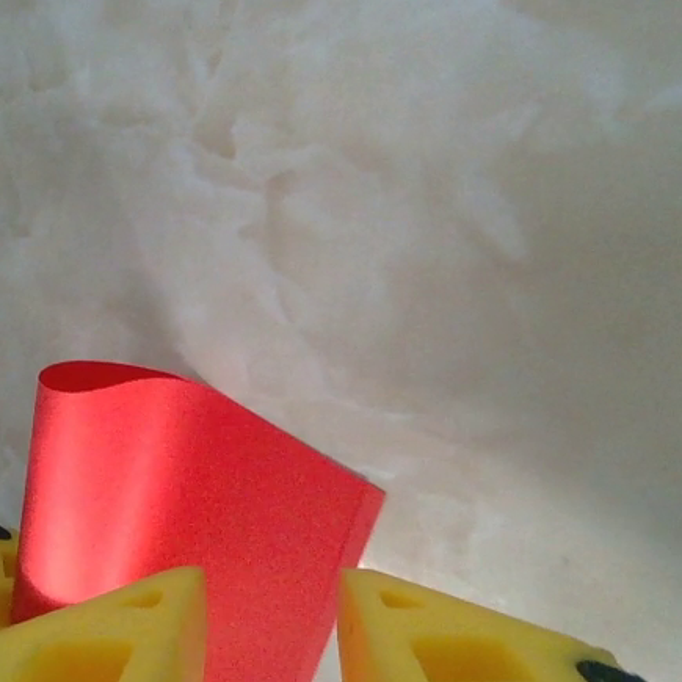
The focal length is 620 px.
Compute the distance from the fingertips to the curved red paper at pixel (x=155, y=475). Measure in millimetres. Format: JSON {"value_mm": 70}
